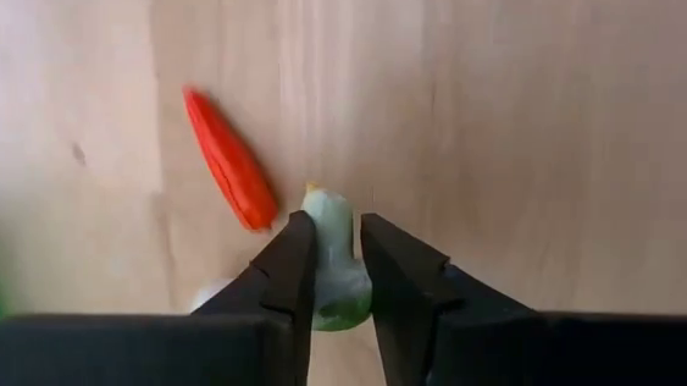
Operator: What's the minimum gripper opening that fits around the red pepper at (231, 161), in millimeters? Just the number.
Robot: 14
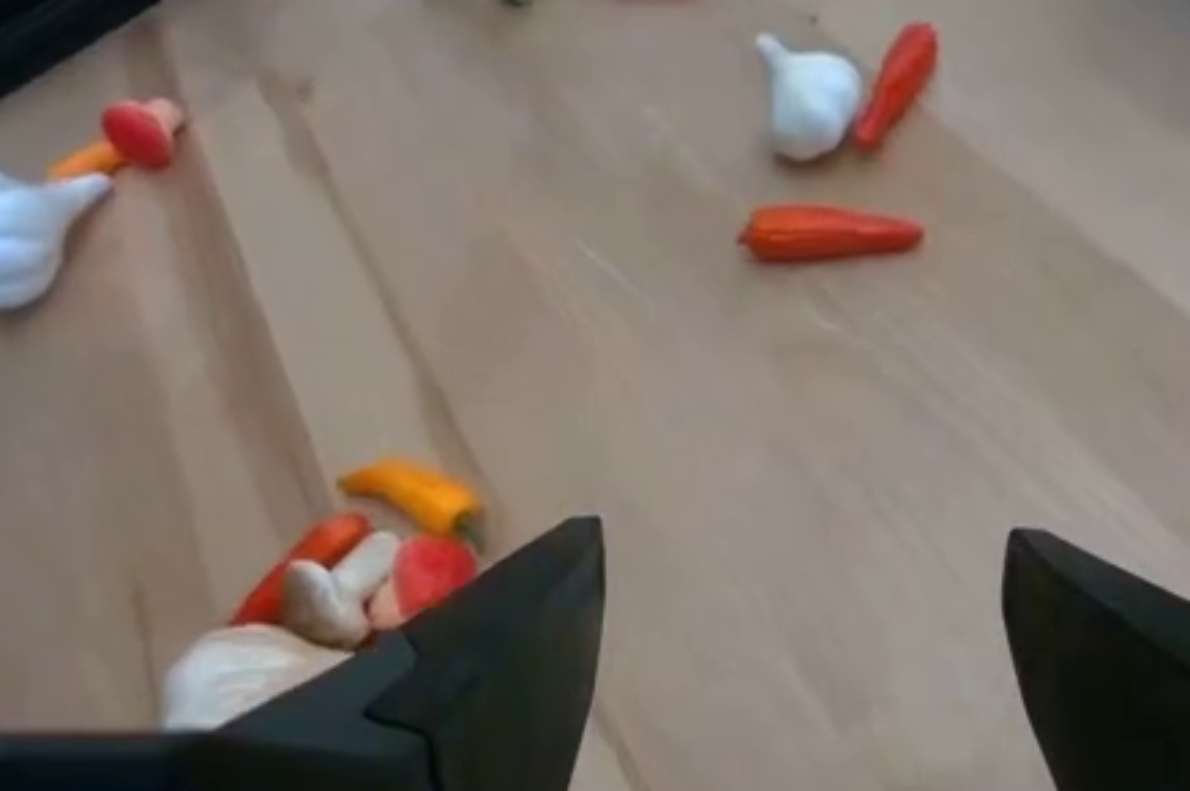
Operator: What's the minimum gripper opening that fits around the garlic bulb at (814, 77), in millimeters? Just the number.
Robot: 30
